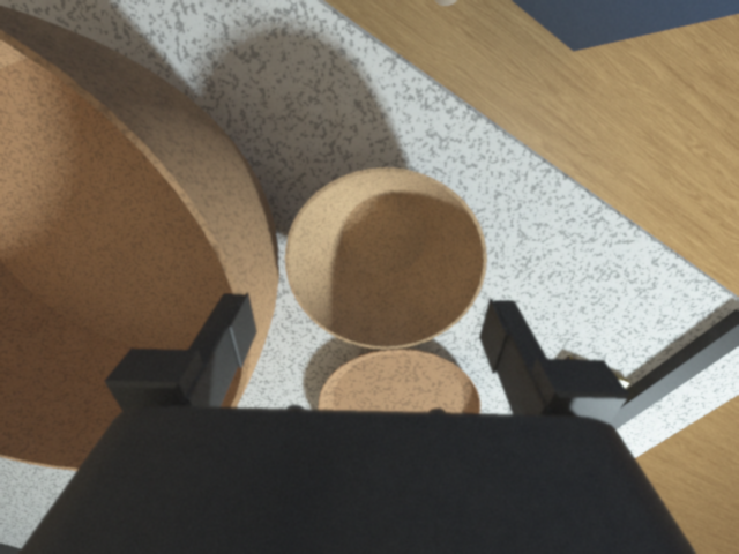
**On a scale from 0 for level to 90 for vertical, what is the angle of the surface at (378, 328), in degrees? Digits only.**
68

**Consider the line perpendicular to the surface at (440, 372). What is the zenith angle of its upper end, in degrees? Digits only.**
1

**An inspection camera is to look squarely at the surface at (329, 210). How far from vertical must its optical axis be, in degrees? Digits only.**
61

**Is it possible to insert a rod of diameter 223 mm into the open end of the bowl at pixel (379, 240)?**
No

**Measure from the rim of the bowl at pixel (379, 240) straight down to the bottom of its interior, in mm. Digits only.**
50

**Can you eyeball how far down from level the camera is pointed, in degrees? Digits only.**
62

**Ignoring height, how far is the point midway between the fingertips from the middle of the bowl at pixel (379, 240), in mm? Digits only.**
11

